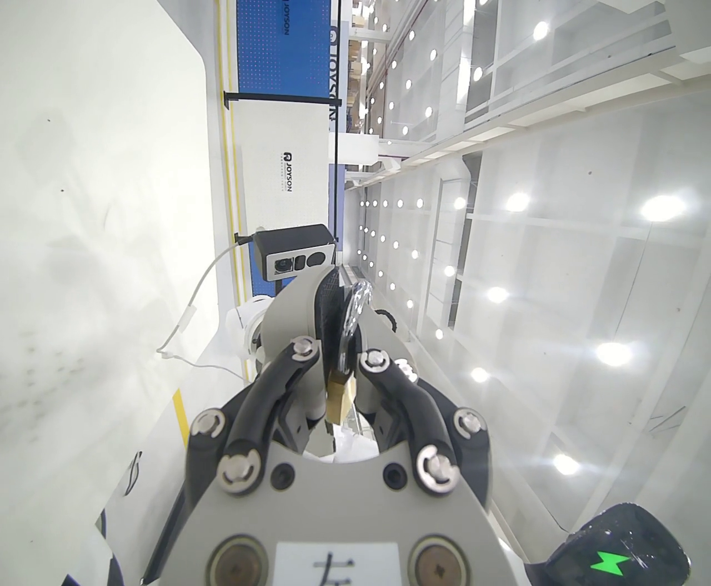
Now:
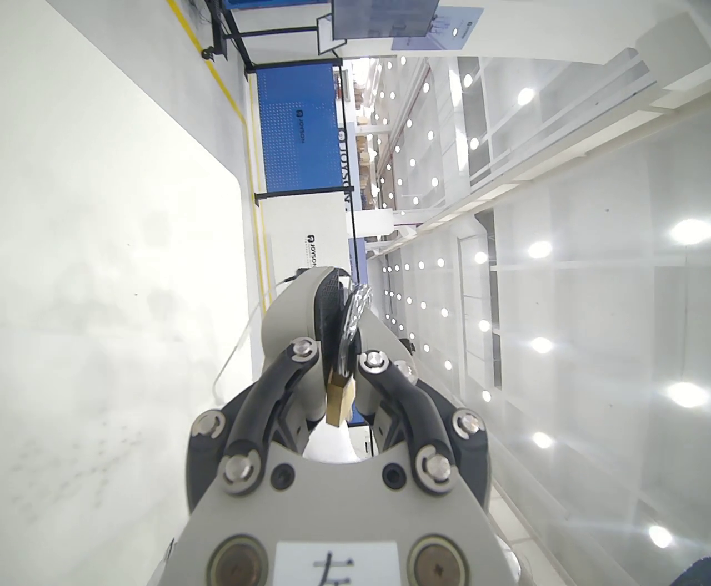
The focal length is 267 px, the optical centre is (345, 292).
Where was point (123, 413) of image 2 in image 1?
[56, 338]
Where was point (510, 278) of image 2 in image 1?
[483, 228]
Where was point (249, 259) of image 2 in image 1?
[215, 173]
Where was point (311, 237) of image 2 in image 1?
[288, 155]
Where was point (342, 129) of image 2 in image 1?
[335, 28]
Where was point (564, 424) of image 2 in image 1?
[501, 364]
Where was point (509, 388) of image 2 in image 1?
[460, 329]
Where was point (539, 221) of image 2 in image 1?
[524, 173]
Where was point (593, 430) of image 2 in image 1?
[525, 372]
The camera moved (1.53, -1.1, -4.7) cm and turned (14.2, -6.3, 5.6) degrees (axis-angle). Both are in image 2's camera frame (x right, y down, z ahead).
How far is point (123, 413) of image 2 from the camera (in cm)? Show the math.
Match in image 1: (56, 338)
Lens distortion: too large to triangulate
Depth by eye ~ 26.9 cm
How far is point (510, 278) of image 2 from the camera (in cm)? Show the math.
Match in image 1: (483, 228)
Lens distortion: small
With the camera's turn undone = (483, 228) rotated by (-14.2, 6.3, -5.6) degrees = (513, 279)
Shift in x = 513 - 510 = 3 px, too small to triangulate
Depth by eye ~ 658.6 cm
